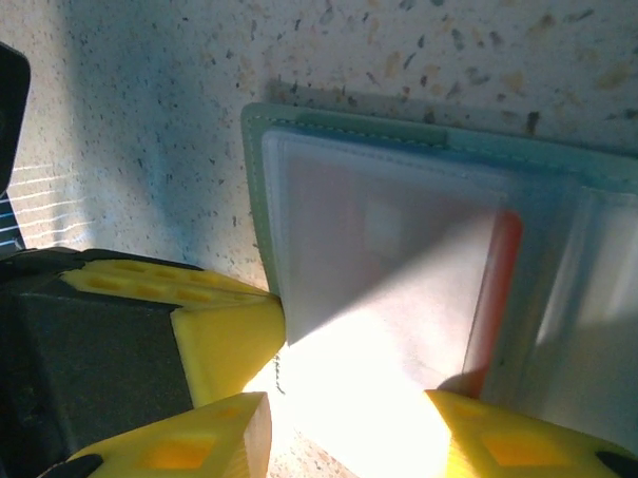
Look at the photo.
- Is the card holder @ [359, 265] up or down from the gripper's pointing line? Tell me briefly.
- Move the gripper up.
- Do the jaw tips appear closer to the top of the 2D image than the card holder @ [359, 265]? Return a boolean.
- False.
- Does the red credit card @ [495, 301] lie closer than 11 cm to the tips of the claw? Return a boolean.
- true
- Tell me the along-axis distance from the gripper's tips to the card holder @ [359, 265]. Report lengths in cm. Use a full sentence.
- Along where the gripper points, the separation between its tips and the card holder @ [359, 265] is 1.5 cm.
